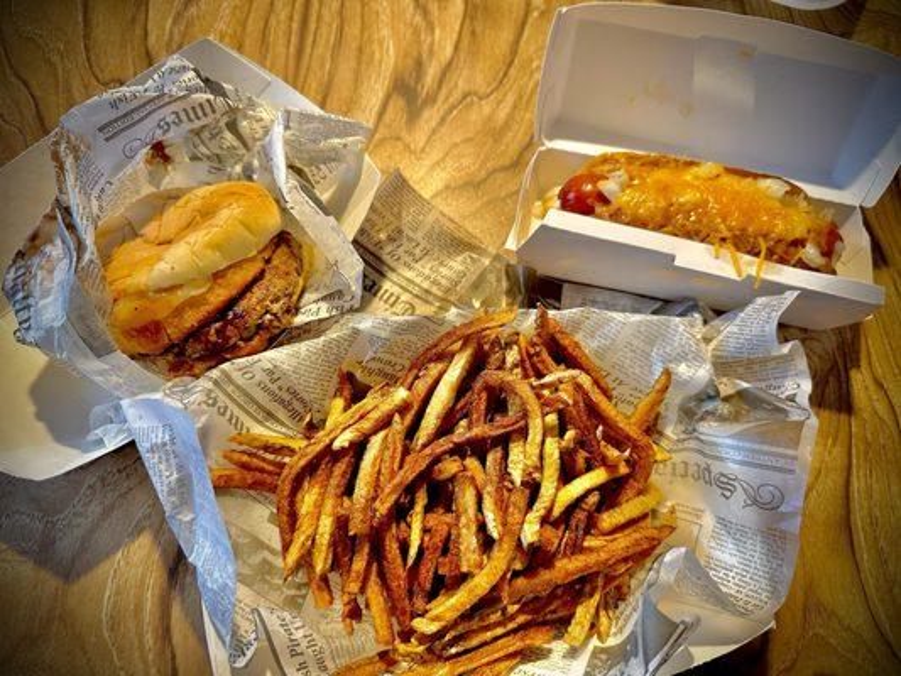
1. Which one's longer overall, the golden crispy fry @ x=585, y=563 or the sesame-free top bun?
(A) the sesame-free top bun
(B) the golden crispy fry
(A)
2. How far off is the golden crispy fry @ x=585, y=563 from whoever took this picture?
(A) 0.218 m
(B) 0.412 m
(B)
3. How far should the jaws open to grab the golden crispy fry @ x=585, y=563?
0.010 m
